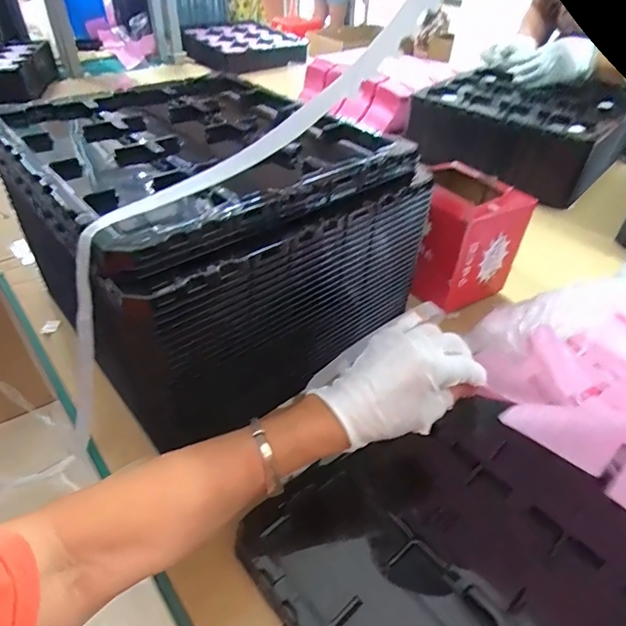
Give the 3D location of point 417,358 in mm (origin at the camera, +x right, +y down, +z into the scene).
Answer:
(83, 36, 363)

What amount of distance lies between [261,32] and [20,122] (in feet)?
3.93

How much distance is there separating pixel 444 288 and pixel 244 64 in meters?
1.20

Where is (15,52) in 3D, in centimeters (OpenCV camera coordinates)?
(-81.5, -71.2, 123.0)

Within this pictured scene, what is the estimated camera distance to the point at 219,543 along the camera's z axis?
38.0 centimetres

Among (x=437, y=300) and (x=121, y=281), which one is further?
(x=437, y=300)

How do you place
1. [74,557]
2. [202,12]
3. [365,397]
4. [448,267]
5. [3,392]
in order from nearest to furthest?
1. [74,557]
2. [365,397]
3. [448,267]
4. [3,392]
5. [202,12]

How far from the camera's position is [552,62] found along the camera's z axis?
0.94m

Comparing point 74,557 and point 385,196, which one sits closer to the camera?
point 74,557

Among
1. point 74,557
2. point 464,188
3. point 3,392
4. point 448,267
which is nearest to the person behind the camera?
point 74,557

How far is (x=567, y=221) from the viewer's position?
2.803 feet

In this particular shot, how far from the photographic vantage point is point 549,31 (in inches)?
43.55

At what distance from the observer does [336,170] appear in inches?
16.59

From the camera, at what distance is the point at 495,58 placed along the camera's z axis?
3.344 ft

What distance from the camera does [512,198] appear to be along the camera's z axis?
58.3 cm

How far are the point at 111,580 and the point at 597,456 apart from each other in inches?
13.24

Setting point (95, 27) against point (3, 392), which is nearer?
point (3, 392)

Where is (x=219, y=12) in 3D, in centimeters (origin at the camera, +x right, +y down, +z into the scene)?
(-37.1, -118.9, 179.0)

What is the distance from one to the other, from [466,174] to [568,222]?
0.34m

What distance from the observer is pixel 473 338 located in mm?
541

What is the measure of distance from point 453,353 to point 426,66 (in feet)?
3.21

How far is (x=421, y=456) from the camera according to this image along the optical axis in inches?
18.87
